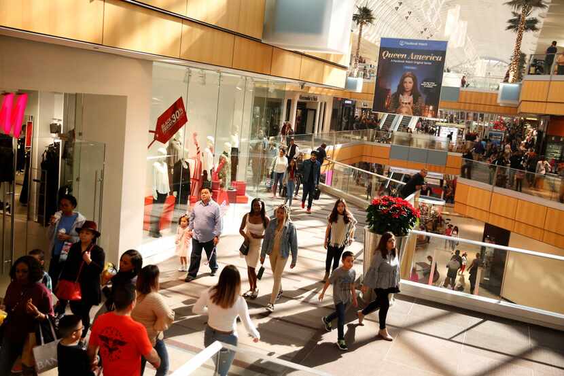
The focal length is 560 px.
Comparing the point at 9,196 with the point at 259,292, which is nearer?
the point at 9,196

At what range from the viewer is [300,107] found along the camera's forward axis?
151ft

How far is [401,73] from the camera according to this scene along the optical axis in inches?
800

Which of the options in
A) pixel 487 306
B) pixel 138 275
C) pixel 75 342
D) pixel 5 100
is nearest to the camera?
pixel 75 342

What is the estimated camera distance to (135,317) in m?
5.14

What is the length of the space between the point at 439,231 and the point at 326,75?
8.42m

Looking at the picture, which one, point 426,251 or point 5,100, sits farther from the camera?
point 426,251

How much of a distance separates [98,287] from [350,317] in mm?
4140

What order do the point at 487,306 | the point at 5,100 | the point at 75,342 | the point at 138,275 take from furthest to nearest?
the point at 487,306
the point at 5,100
the point at 138,275
the point at 75,342

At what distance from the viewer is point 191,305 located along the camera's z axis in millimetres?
8727

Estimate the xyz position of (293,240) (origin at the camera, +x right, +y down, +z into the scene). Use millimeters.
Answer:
(176, 823, 8836)

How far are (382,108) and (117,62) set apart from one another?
14014mm

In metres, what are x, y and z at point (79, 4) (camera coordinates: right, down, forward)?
(-2.25, -2.04, 6.24)

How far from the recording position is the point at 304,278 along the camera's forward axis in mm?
10828

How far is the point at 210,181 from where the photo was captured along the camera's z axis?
1313cm

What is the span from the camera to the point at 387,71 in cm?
2041

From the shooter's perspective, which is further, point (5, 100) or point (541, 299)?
point (541, 299)

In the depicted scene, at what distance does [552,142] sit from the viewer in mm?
27328

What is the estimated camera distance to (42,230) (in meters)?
8.96

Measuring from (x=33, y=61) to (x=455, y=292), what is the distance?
7553mm

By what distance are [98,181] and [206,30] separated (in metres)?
3.00

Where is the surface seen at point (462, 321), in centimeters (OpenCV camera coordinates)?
(293, 216, 912)

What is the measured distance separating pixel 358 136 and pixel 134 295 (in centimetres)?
3564
